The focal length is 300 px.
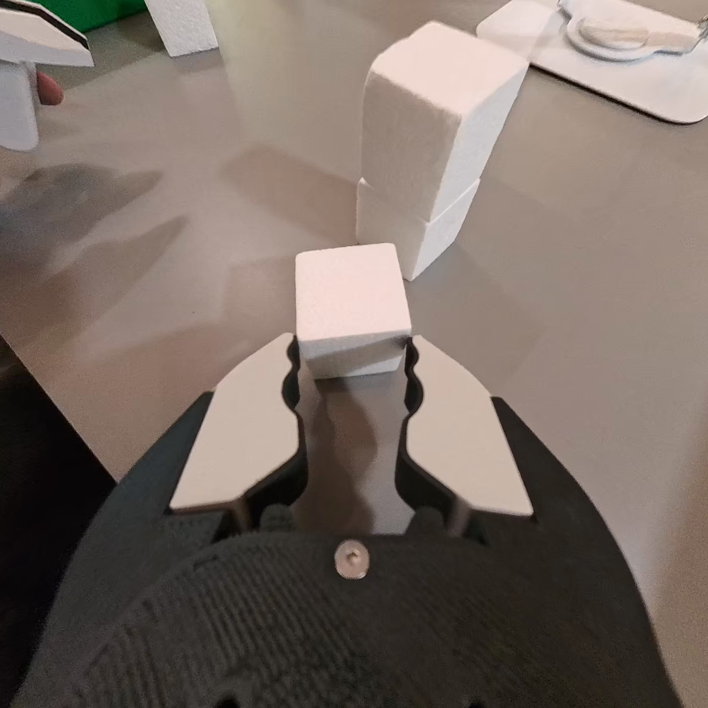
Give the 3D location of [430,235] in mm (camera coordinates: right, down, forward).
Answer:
(42, -65, 162)

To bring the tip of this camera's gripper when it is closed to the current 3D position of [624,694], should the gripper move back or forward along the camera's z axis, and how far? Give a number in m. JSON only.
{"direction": "back", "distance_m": 0.107}

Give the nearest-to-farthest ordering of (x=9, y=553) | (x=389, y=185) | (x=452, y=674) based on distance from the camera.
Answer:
(x=452, y=674) < (x=389, y=185) < (x=9, y=553)

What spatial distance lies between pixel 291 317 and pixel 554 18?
0.43 m

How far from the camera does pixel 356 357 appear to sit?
0.481 ft

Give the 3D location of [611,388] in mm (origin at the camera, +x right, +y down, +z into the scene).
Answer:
(146, 20, 168)

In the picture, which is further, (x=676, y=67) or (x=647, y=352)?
(x=676, y=67)

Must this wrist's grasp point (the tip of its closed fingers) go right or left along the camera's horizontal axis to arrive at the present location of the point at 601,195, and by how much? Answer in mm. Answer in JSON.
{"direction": "right", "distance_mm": 186}

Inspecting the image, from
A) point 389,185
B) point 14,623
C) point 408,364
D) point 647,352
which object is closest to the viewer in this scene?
point 408,364

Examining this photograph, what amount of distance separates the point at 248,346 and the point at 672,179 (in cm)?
34.0

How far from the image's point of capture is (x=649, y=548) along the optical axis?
139 mm

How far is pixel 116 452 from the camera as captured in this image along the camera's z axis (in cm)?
15.5

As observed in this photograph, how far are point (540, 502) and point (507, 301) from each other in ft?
0.50

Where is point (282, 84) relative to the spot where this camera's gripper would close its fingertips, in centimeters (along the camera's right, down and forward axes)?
(-6.6, -24.4, 13.1)

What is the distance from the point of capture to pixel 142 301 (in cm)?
19.0

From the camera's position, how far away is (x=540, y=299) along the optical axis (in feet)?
0.62

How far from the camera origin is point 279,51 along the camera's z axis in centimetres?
29.7

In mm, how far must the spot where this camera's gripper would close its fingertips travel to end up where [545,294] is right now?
136

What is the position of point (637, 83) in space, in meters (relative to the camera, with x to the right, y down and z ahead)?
(0.256, -0.244, 0.268)

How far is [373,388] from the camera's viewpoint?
0.17 metres

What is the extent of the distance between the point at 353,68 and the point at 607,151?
0.24 meters

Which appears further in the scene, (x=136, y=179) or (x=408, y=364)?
(x=136, y=179)

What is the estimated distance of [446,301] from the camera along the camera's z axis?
19.0 cm

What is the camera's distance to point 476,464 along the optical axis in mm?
72

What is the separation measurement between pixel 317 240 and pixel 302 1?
34.2 cm

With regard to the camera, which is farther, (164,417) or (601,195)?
(601,195)

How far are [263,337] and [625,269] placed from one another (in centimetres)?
24.2
